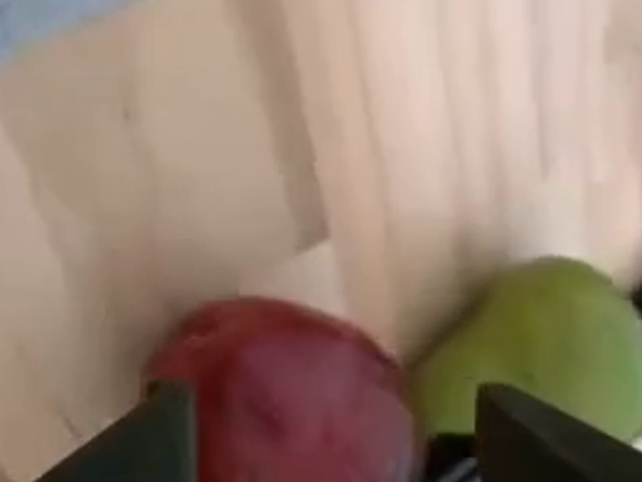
The photo places the green fruit @ (549, 355) at a depth of thirty centimetres.
The red apple @ (279, 431) sits twenty-one centimetres from the camera.
Taking depth into account, the red apple @ (279, 431) and the green fruit @ (549, 355) are thirteen centimetres apart.
